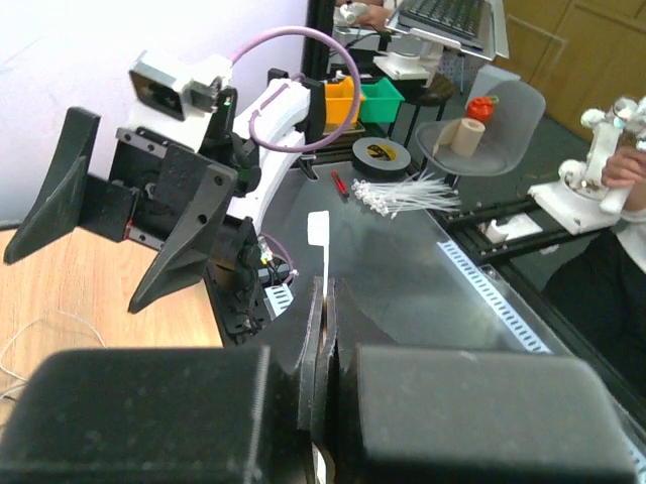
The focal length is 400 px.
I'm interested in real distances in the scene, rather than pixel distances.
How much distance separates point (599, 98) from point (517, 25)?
93.4 centimetres

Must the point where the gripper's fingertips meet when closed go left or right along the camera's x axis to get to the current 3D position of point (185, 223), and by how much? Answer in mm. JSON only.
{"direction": "left", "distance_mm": 98}

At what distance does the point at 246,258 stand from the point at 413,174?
56.6cm

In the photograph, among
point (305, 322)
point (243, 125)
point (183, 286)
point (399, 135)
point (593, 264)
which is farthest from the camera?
point (399, 135)

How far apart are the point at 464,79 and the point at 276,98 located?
307.9 centimetres

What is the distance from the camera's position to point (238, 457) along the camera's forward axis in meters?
0.031

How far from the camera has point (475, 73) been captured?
10.242 feet

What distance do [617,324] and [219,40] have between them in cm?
95.1

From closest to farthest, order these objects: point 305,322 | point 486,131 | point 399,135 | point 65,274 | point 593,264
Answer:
point 305,322
point 65,274
point 593,264
point 486,131
point 399,135

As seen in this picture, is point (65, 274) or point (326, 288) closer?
point (326, 288)

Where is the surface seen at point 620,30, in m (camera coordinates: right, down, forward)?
(2.034, -1.457, 2.683)

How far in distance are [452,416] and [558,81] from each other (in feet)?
12.478

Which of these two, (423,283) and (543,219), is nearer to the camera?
(423,283)

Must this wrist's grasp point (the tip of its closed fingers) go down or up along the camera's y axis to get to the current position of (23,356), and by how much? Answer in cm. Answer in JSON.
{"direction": "down", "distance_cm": 14.0}

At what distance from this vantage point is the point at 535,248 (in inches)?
33.72

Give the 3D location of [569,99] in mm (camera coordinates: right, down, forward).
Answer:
(1928, -1127, 3059)

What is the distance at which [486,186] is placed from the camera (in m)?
1.796

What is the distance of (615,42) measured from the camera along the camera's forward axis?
2720 millimetres

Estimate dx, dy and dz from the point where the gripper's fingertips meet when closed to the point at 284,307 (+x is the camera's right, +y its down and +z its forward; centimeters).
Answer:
(-5.9, 8.9, 51.1)

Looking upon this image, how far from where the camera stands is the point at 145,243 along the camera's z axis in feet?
1.129

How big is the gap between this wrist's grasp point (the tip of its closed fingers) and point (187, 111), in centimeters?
22.5

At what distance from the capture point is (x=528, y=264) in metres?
0.871

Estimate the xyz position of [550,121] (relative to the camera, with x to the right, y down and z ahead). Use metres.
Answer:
(1.882, -1.009, 3.241)

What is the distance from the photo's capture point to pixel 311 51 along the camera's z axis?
766 millimetres

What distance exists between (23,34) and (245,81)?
0.358 meters

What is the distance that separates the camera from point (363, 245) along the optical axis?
792mm

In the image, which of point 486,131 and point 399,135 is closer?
point 486,131
